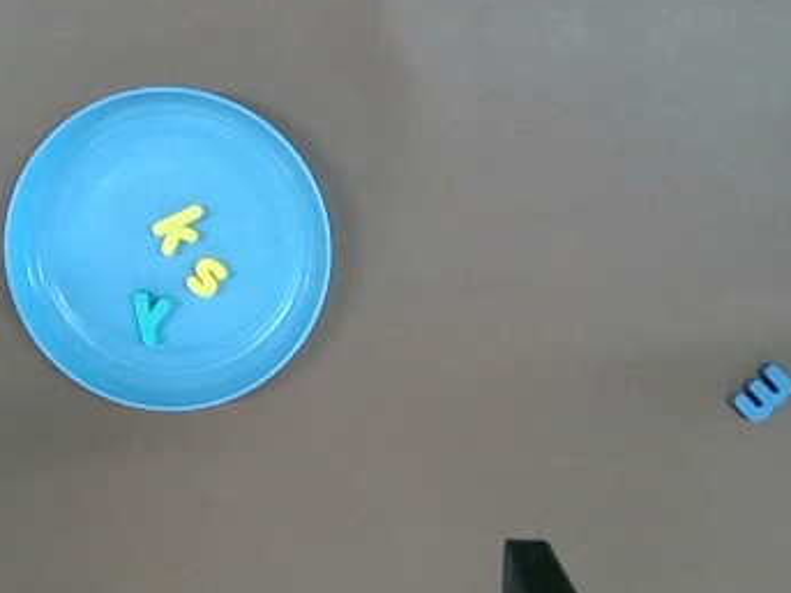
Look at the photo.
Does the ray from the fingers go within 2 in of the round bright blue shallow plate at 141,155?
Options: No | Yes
No

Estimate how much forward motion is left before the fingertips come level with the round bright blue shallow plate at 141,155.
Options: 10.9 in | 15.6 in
15.6 in

